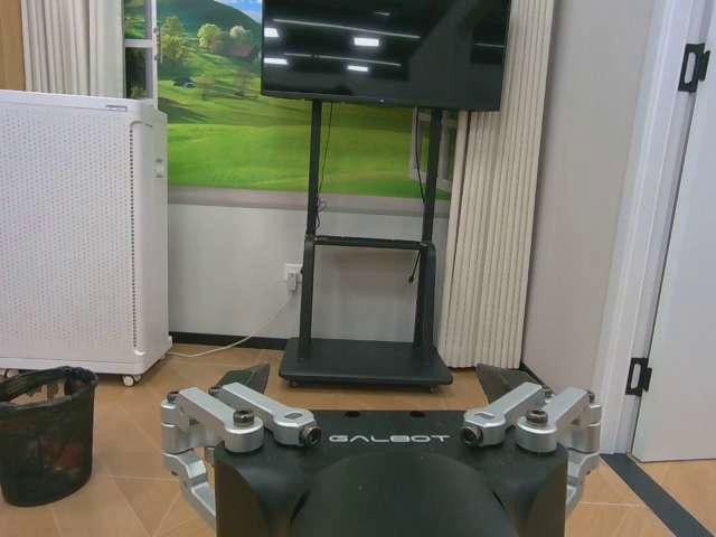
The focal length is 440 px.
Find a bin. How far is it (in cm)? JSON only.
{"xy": [44, 431], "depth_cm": 102.1}
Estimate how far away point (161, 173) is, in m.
1.721
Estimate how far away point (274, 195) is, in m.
2.028
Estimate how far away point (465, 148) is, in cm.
187.6
